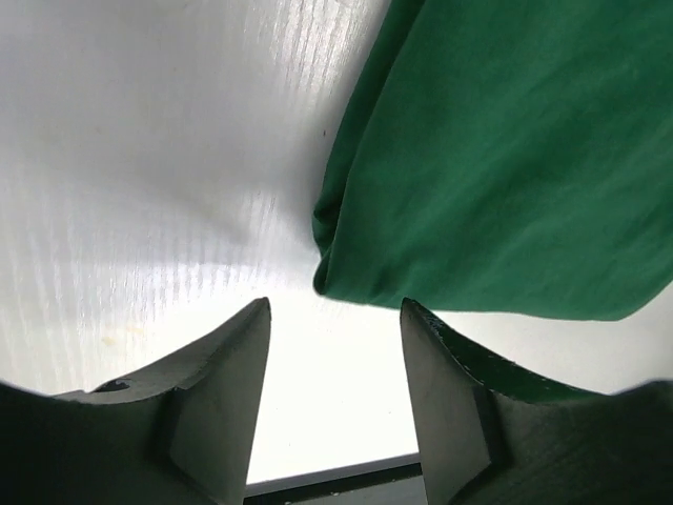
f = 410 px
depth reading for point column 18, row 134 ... 112 millimeters.
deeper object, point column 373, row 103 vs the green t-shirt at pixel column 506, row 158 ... The green t-shirt at pixel column 506, row 158.
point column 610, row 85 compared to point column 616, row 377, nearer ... Point column 610, row 85.
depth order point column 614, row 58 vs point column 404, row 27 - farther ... Point column 614, row 58.
